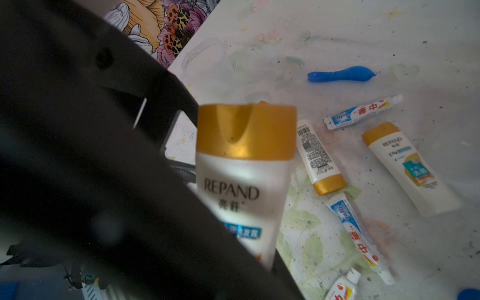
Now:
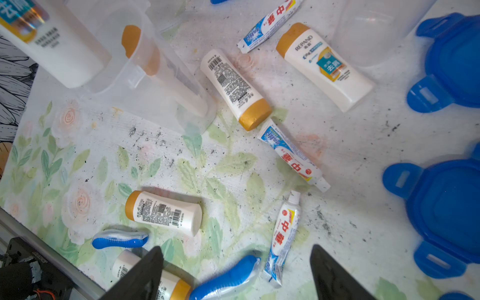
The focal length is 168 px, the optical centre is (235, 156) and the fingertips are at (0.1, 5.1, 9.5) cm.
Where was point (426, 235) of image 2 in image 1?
out of view
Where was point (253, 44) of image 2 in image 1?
[340, 125]
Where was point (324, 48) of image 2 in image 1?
[412, 153]
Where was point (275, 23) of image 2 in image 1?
[365, 114]
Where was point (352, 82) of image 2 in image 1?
[439, 193]
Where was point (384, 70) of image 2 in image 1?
[473, 191]
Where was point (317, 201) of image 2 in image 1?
[376, 290]
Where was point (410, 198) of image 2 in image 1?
out of view
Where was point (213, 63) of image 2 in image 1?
[302, 130]
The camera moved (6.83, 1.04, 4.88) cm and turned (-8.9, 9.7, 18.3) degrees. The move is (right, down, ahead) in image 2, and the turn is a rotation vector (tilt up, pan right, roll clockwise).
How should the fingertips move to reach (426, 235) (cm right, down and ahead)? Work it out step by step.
In image 1: out of view, so can't triangulate
Depth by eye ≈ 15.9 cm
Right of the camera ≈ 18.2 cm
Down from the camera ≈ 6.9 cm
From the fingertips = (right, down, depth) − fingertips = (18.2, 6.9, 15.9) − (0.1, 5.1, 9.5) = (18.1, 1.8, 6.4) cm
Is that point where the fingertips would close? no
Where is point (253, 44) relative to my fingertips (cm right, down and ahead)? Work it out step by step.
In image 1: (340, 125)
Lens distortion: small
Without the rotation = (340, 125) rotated by (8.9, -9.7, -18.3) degrees = (291, 74)
Parallax in x = 291 − 253 = 38 px
Pixels from centre = 291 − 235 = 56 px
Depth = (focal length × move right − pixels from centre × move ahead) ÷ parallax = (168 × 6.83 − 56 × 4.88) ÷ 38 = (1147.44 − 273.28) ÷ 38 = 874.16 ÷ 38 = 23.0 cm
Right of the camera ≈ 2.5 cm
Down from the camera ≈ -14.3 cm
From the fingertips = (right, down, depth) − fingertips = (2.5, -14.3, 23.0) − (0.1, 5.1, 9.5) = (2.4, -19.4, 13.5) cm
Is that point where the fingertips would close? no
